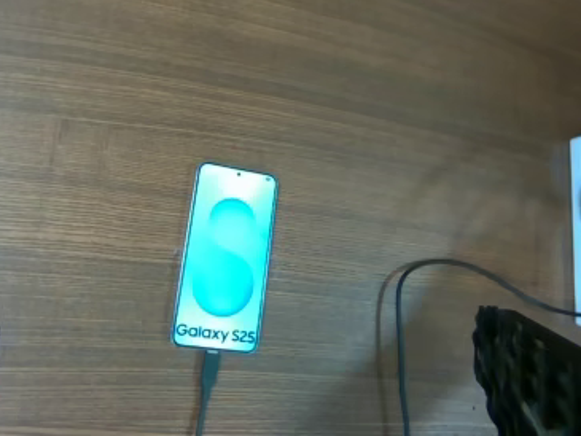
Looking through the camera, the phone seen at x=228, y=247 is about 42.3 cm away.
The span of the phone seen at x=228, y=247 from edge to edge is 7.1 cm.
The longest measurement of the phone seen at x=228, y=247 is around 14.4 cm.
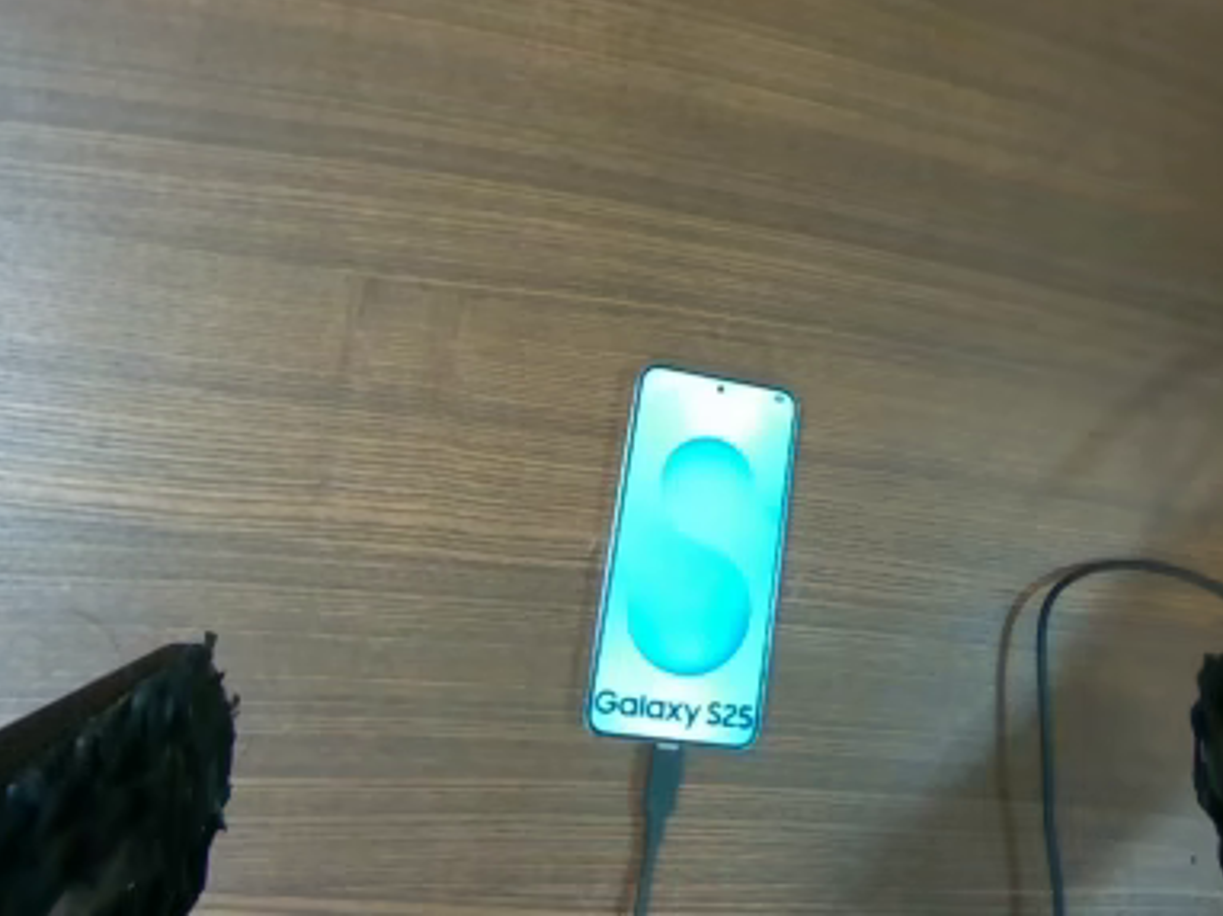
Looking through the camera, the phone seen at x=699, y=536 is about 42.2 cm away.
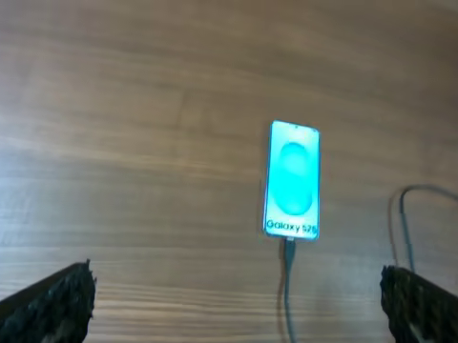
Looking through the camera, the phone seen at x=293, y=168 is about 38.9 cm away.
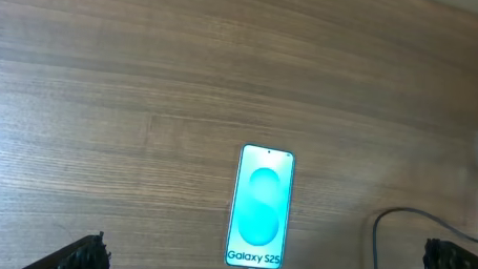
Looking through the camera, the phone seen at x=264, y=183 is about 42.7 cm away.
